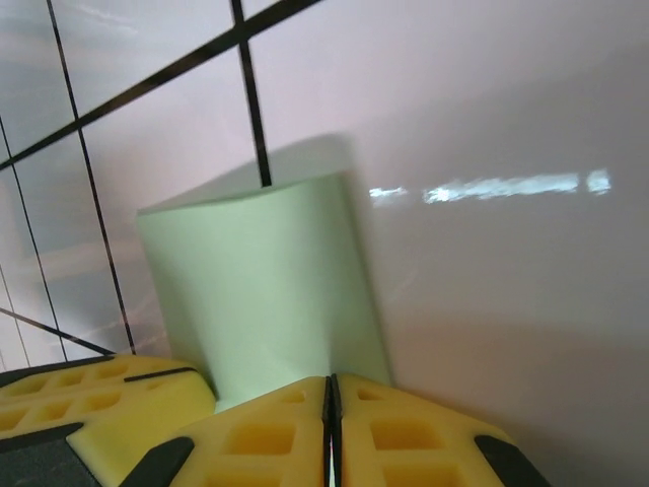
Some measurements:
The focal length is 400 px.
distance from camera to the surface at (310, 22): 7.7 cm
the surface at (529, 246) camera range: 6.2 cm
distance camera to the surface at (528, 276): 6.3 cm
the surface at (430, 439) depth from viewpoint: 6.7 cm
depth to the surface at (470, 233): 6.7 cm
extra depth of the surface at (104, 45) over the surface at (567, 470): 6.2 cm
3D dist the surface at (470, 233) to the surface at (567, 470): 4.2 cm
